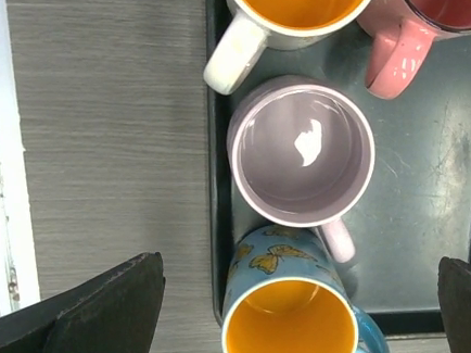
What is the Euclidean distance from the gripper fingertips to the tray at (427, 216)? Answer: Around 0.280m to the tray at (427, 216).
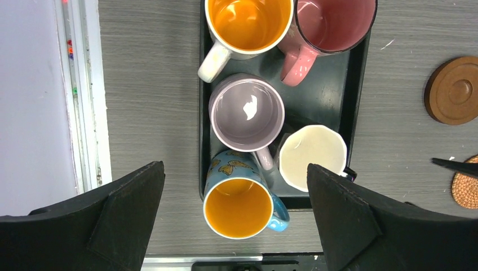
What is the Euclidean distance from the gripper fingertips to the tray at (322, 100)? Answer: Around 0.285m to the tray at (322, 100).
